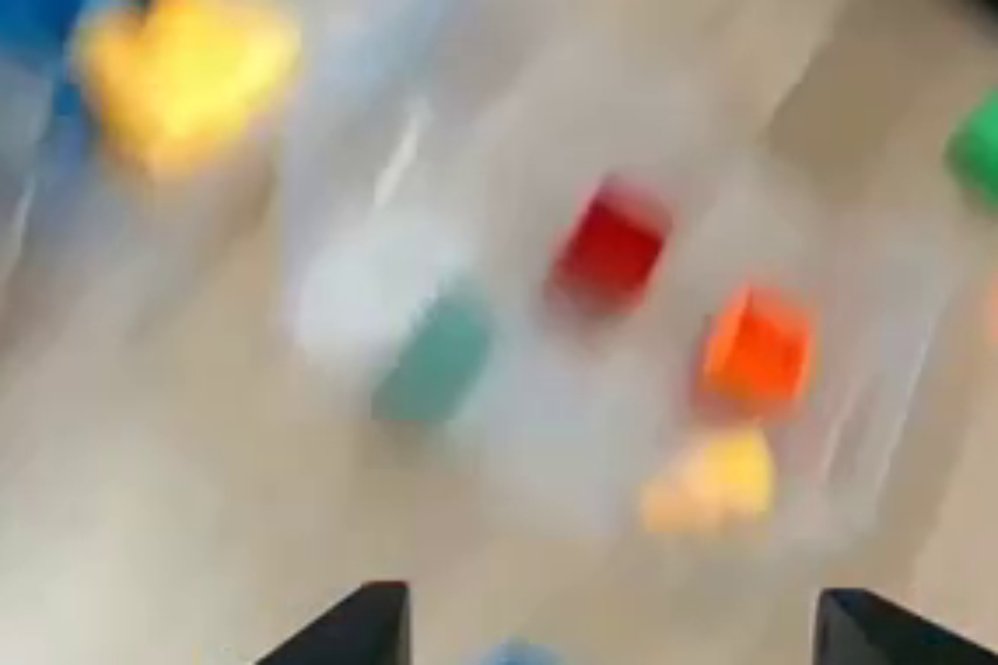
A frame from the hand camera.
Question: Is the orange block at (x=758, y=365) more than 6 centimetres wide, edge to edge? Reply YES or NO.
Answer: NO

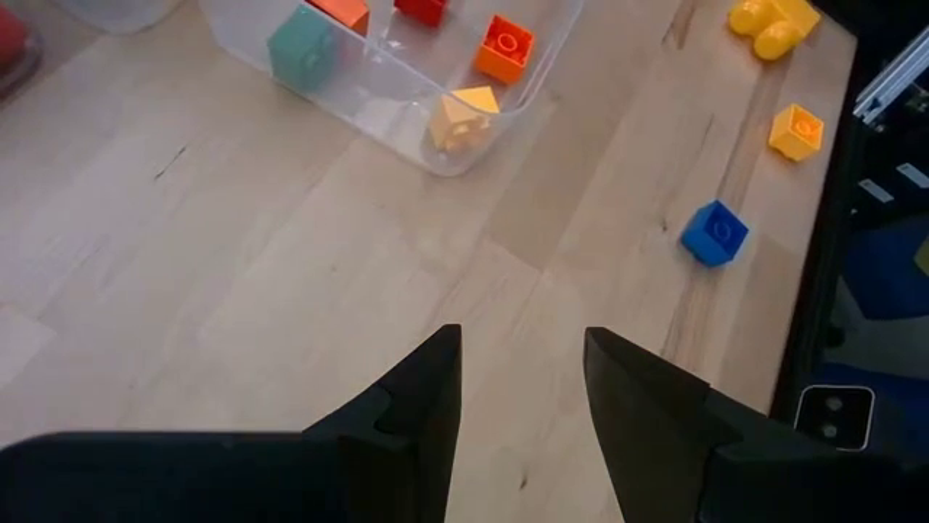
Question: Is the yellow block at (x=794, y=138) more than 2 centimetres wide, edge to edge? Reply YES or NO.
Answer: YES

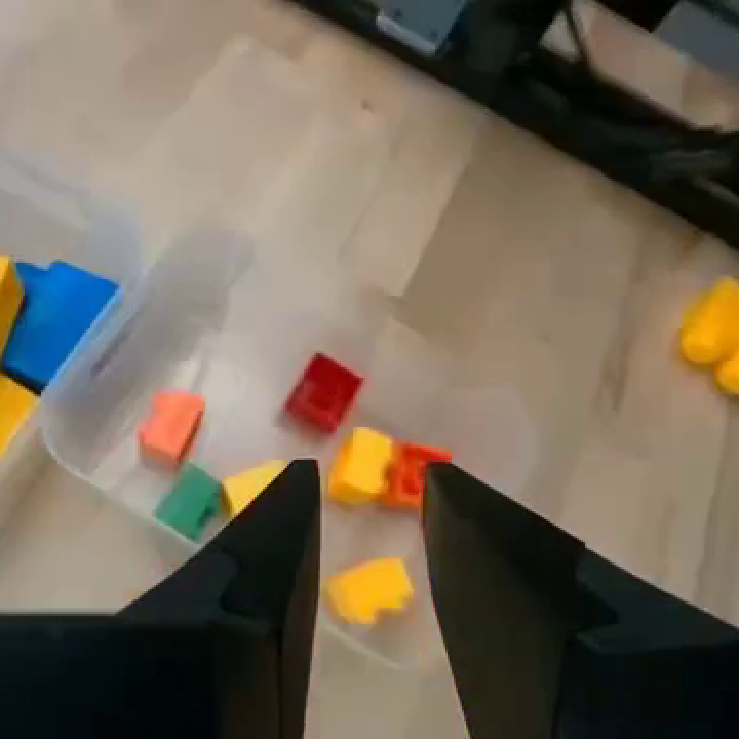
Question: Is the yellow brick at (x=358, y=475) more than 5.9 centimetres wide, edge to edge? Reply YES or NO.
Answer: NO

